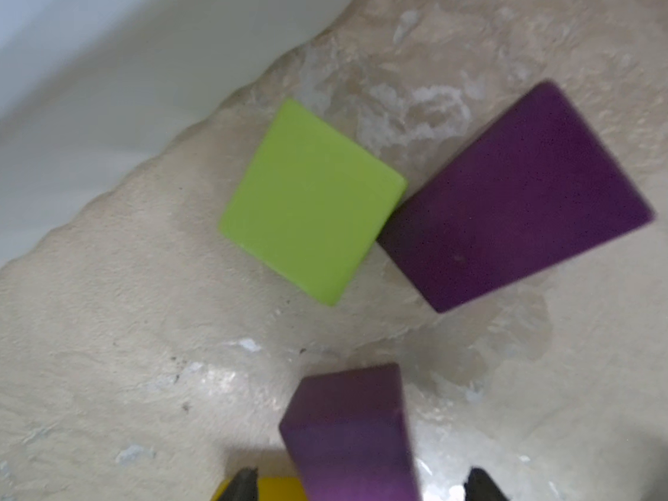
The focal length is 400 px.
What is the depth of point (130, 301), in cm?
11.8
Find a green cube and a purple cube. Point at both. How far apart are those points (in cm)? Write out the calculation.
Green cube: at (316, 196), depth ≈ 8.0 cm
Purple cube: at (344, 432), depth ≈ 9.2 cm
Gap in the image plane ≈ 5.0 cm
Depth gap = 9.2 − 8.0 = 1.2 cm
Total distance = √(gap in the image plane² + depth gap²) = √(5.0² + 1.2²) = 5.1 cm
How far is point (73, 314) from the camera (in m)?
0.120
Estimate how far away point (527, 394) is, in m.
0.113
